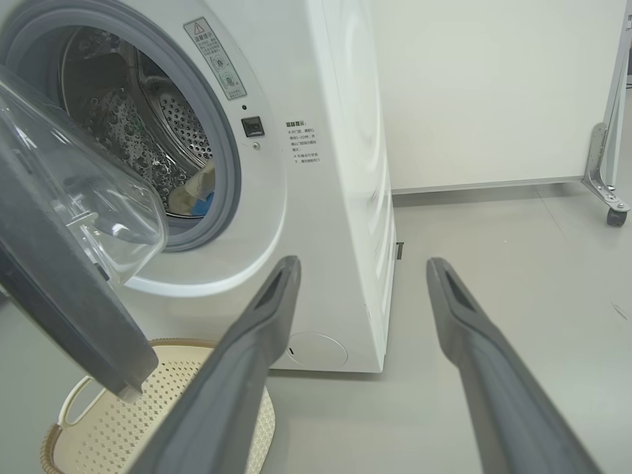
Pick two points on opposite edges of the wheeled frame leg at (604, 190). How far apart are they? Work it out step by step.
True span: about 24.9 cm
Edges: (590, 139), (614, 226)
Apparent span = sqrt((614 - 590)^2 + (226 - 139)^2) = 90 px
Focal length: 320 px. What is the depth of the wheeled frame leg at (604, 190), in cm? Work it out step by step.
Depth = focal length * true span / apparent span = 320 * 24.9 / 90 = 88.5 cm
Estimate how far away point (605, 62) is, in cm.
75.9
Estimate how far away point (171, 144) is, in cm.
74.8
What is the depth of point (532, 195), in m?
1.06
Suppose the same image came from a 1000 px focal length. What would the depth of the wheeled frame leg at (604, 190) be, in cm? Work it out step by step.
Depth = focal length * true span / apparent span = 1000 * 24.9 / 90 = 276.7 cm
